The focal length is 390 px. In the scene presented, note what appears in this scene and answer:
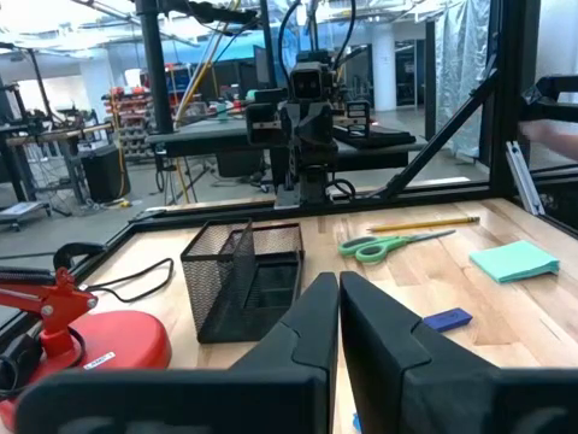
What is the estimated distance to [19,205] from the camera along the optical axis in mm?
3306

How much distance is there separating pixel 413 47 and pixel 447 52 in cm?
31.9

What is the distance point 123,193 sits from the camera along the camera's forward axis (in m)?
3.44

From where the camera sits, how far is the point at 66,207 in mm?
3240

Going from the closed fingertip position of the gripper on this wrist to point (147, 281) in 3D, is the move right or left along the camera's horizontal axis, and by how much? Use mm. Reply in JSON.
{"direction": "left", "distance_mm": 199}

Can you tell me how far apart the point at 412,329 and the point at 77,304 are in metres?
0.36

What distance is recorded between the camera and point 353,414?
0.27 m

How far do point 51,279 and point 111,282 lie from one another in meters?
0.18

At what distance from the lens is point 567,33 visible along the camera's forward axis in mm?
3024

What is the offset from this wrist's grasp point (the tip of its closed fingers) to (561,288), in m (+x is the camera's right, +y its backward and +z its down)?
(0.254, -0.261, 0.050)

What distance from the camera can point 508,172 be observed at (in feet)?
2.12

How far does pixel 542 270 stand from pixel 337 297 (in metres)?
0.41

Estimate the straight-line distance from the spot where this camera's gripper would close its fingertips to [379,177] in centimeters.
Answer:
68.3

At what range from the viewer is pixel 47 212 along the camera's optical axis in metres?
3.15

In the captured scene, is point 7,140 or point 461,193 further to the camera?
point 7,140

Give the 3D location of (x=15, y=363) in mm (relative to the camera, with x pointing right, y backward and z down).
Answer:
(-213, -307, 114)

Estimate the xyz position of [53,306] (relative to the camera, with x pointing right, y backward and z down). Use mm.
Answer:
(-205, -344, 78)

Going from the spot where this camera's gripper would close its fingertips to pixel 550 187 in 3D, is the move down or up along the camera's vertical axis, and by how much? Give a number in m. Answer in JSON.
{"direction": "up", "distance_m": 0.073}

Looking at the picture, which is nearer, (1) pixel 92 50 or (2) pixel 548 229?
(2) pixel 548 229

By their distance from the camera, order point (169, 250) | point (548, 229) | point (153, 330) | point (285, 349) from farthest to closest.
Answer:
point (169, 250), point (548, 229), point (153, 330), point (285, 349)

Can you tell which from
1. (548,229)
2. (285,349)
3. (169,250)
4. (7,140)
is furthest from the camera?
(7,140)

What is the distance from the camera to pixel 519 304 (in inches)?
14.01

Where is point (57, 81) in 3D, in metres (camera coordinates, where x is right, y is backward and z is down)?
(-2.320, -3.964, -1.356)

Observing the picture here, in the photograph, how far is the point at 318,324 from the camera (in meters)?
0.07

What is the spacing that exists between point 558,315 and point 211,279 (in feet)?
1.05

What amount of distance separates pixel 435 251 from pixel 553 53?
3.64 metres

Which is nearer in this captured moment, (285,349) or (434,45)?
(285,349)
